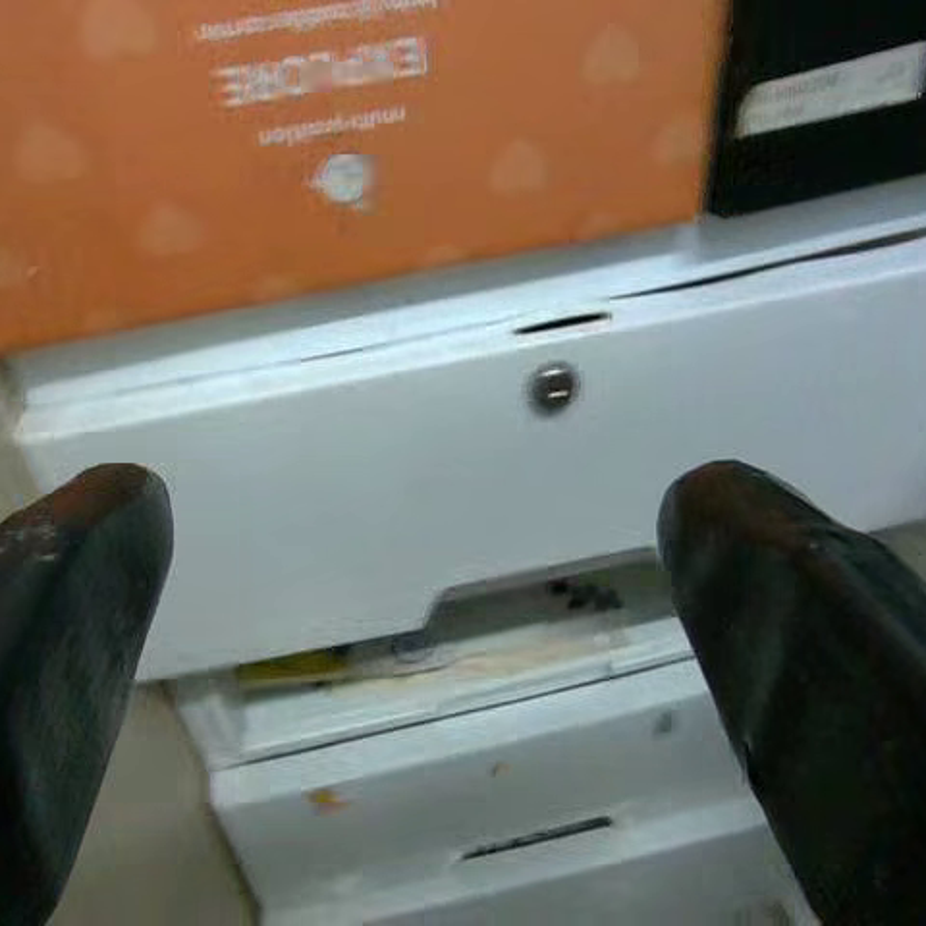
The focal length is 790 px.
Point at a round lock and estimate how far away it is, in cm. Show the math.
Location: (552, 392)
Opposite edges: (529, 388), (577, 388)
Apparent size = 577 − 529 = 48 px
True size ≈ 2.0 cm
Distance = focal length × true size ÷ apparent size = 790 × 2.0 ÷ 48 = 32.9 cm
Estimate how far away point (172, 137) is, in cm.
25.0
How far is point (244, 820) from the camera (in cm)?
48.1
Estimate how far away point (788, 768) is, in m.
0.07
